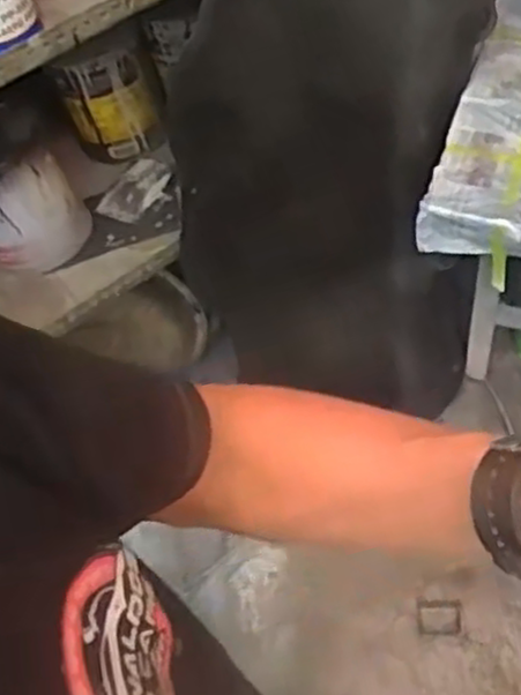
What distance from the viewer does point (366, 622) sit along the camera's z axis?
4.992 ft

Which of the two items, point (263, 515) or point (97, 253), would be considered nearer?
point (263, 515)

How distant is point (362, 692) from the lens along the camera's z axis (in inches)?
59.37

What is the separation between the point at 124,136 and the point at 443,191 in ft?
1.91

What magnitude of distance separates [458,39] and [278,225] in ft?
1.37

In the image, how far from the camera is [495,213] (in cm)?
112.3

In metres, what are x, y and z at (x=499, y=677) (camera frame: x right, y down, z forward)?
(0.410, 0.560, 1.428)

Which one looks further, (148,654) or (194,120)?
(194,120)

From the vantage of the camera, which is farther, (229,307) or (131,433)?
(229,307)

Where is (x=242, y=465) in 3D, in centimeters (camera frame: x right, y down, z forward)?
(-0.8, 5.7, 41.9)

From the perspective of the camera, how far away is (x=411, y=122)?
126.3cm

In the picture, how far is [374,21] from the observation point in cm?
111.6

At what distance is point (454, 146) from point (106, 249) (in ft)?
1.89

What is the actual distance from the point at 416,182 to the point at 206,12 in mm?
445

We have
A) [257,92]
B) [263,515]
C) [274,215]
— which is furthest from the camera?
[274,215]

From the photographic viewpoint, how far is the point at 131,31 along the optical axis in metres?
1.24

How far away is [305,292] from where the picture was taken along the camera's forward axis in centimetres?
147.2

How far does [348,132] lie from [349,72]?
0.347 ft

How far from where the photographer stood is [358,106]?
1.23 m

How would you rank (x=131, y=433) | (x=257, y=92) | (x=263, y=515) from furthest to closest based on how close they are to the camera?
(x=257, y=92)
(x=263, y=515)
(x=131, y=433)

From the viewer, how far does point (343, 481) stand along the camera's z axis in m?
0.39

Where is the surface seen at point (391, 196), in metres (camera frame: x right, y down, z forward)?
(0.216, -0.250, 1.337)

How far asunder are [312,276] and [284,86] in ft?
1.21
